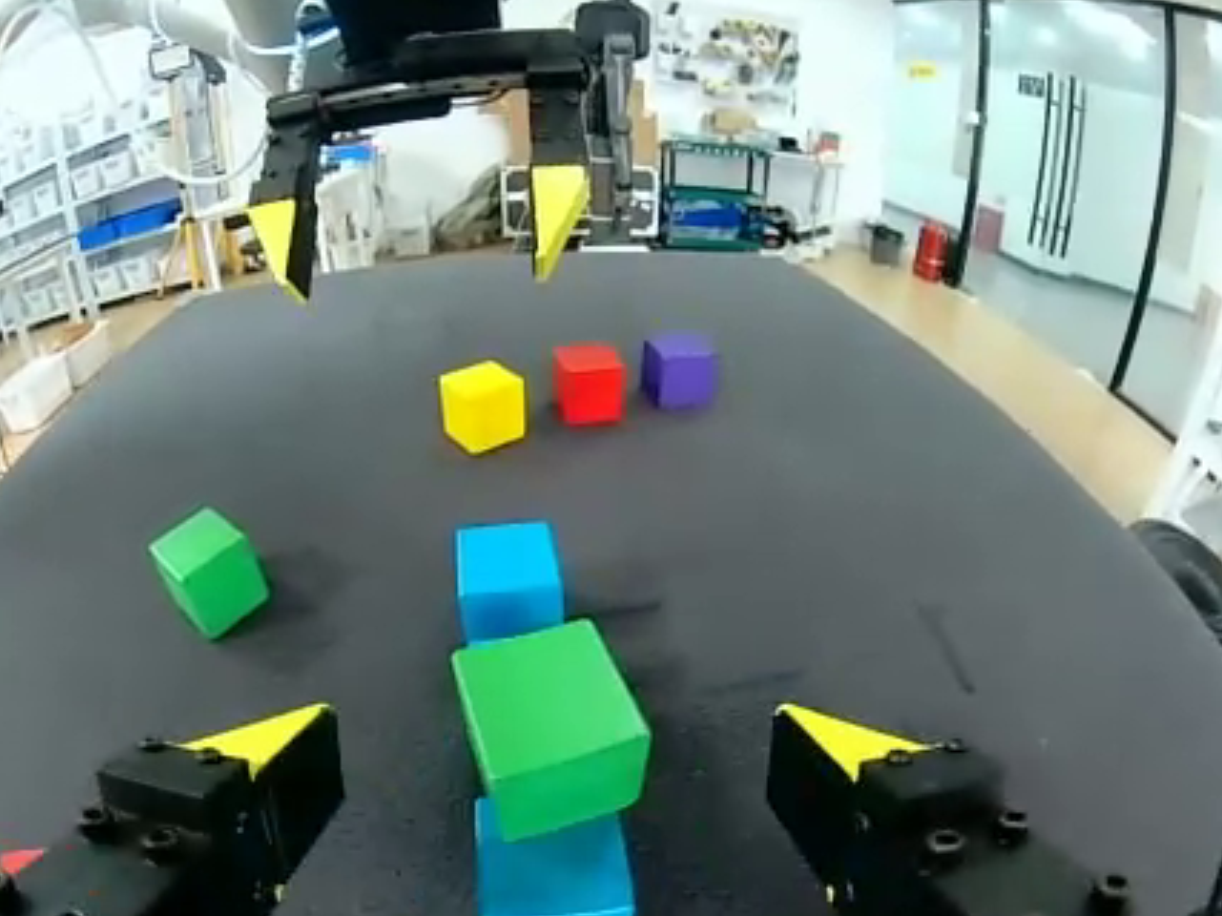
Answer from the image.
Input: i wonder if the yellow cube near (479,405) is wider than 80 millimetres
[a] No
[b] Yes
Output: [a] No
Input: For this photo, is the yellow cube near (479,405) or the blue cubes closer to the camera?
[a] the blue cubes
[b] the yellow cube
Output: [a] the blue cubes
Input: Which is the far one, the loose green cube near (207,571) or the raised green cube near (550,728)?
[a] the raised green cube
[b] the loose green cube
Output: [b] the loose green cube
